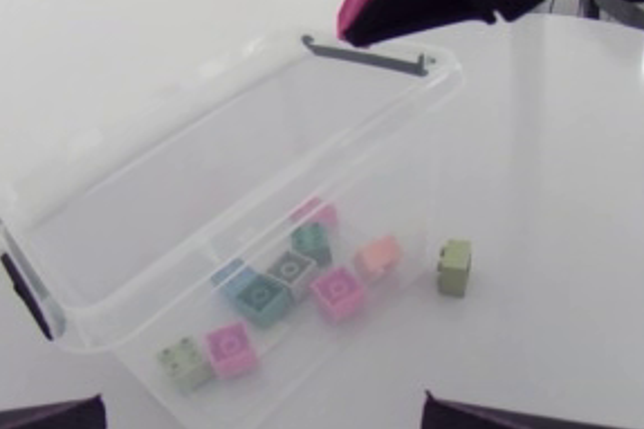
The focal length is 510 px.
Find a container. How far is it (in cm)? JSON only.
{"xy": [310, 117], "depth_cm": 42.3}
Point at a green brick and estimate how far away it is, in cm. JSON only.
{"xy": [185, 362], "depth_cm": 26.2}
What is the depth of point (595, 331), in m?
0.318
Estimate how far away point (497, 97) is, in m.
0.571
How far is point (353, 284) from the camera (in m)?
0.333
